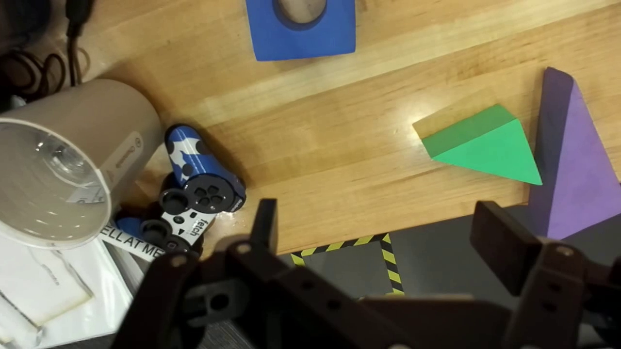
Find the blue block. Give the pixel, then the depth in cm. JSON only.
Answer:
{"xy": [305, 41], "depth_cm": 26.1}

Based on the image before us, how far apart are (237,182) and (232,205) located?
2.4 cm

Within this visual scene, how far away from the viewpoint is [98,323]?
38.2cm

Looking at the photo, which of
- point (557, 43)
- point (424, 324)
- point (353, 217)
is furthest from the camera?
point (353, 217)

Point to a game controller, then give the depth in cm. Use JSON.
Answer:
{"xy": [203, 188], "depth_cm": 31.9}

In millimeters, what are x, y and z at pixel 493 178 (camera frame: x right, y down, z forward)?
(180, 4, 350)

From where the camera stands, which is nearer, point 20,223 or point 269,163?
point 20,223

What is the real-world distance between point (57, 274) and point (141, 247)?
0.104 metres

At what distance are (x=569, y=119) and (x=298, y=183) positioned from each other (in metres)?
0.237

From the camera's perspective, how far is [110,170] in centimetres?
23.8

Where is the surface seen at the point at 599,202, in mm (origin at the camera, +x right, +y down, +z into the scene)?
(254, 25, 313)

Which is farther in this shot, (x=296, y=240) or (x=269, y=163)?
(x=296, y=240)

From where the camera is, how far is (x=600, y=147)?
0.941ft

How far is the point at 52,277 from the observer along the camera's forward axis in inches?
14.15

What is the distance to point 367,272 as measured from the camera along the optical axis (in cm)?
178.5

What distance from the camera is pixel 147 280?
9.7 cm

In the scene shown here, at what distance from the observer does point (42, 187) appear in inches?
11.00

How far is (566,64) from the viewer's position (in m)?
0.292

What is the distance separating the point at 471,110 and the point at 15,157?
0.365 metres
